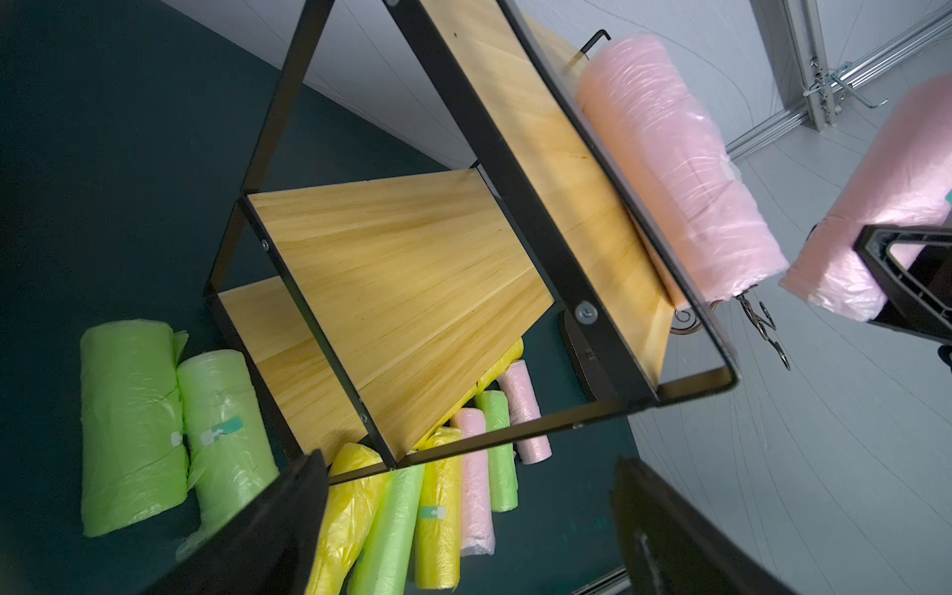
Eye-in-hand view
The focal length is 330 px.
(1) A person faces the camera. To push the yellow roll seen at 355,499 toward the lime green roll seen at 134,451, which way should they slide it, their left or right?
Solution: right
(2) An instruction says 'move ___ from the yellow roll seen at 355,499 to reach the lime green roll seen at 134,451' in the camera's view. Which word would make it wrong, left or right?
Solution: right
